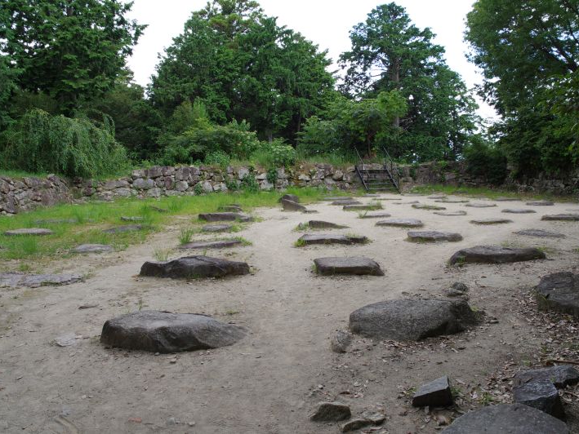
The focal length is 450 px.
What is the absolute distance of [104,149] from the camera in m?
13.5

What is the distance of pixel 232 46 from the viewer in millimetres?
29234

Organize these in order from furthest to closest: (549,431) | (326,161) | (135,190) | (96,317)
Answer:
(326,161), (135,190), (96,317), (549,431)

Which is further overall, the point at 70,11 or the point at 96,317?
the point at 70,11

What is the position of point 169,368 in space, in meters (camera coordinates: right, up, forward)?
(-0.69, -0.87, 2.60)

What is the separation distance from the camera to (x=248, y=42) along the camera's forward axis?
27726 millimetres

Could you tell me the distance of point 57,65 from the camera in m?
18.0

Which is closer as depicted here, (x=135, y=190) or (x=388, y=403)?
(x=388, y=403)

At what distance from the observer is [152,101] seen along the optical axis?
953 inches

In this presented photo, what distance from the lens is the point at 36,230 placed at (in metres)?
7.31

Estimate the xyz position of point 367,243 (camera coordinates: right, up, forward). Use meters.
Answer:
(1.05, -0.36, 6.06)

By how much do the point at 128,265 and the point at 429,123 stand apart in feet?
85.2

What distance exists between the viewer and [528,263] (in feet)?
14.6

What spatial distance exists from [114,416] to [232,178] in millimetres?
13346

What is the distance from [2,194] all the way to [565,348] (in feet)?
37.0

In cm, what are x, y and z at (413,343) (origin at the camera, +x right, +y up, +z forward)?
(77, -78, 276)

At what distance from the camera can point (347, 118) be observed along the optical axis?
18.3m

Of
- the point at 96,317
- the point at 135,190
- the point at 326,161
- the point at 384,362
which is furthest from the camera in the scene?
the point at 326,161

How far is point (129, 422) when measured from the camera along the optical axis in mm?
2079

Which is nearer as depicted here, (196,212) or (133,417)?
(133,417)

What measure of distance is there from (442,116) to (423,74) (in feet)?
9.67

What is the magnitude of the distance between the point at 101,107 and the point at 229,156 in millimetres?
11206

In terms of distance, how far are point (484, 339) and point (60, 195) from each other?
11.9 metres
